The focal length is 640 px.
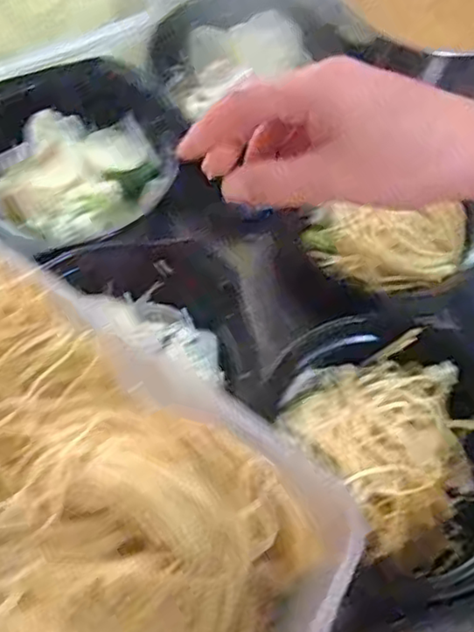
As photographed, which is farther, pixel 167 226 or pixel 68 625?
pixel 167 226

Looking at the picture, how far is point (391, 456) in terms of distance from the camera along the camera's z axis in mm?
413

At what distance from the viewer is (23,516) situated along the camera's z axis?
0.285 m

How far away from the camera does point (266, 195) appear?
10.99 inches

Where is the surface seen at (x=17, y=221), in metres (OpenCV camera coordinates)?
(-0.173, -0.075, 0.494)

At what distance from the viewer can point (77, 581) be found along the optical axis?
27.4cm

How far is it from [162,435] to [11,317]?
98mm

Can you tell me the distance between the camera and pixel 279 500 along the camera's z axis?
1.124 feet

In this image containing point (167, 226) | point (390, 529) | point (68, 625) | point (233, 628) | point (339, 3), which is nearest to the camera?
point (68, 625)

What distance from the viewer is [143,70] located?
21.10 inches

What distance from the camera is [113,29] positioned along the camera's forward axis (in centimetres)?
56.2

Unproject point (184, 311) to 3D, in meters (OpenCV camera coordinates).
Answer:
(-0.041, -0.004, 0.501)

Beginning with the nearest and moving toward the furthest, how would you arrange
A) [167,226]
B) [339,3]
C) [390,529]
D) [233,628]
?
[233,628]
[390,529]
[167,226]
[339,3]

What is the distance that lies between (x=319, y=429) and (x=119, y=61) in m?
0.350

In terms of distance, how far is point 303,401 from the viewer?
44.1 cm

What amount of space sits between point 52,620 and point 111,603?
0.025 m

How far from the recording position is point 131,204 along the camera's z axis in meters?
0.494

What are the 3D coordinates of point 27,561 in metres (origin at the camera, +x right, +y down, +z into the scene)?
(-0.090, 0.104, 0.282)

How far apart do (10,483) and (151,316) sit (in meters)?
0.212

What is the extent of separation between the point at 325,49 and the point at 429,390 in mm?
321

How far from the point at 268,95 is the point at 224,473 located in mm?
183

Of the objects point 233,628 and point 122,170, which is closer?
point 233,628
